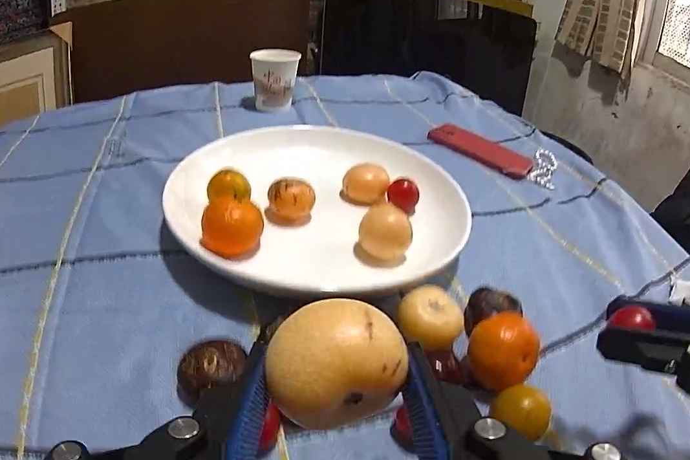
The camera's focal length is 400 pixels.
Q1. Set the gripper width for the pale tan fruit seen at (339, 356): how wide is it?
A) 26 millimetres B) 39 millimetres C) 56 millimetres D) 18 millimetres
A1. B

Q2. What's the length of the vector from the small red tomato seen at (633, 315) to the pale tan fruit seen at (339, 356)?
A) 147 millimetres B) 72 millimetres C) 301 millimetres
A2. A

